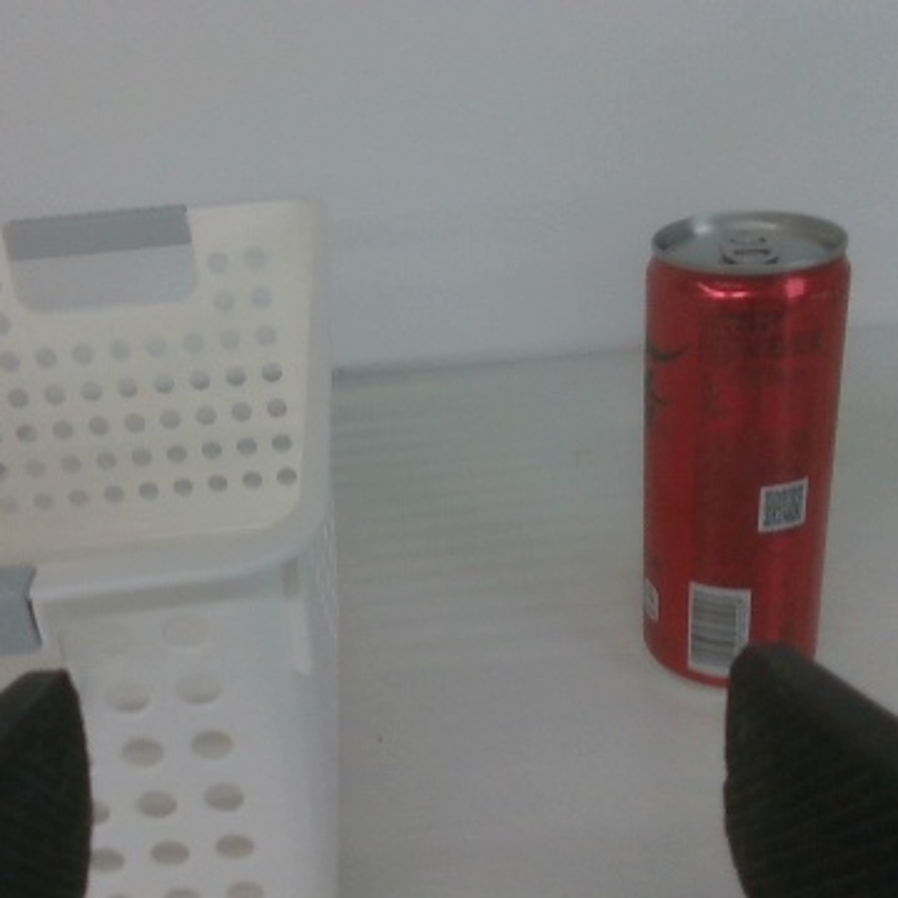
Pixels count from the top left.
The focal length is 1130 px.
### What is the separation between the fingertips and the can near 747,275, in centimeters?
The gap is 23.1 centimeters.

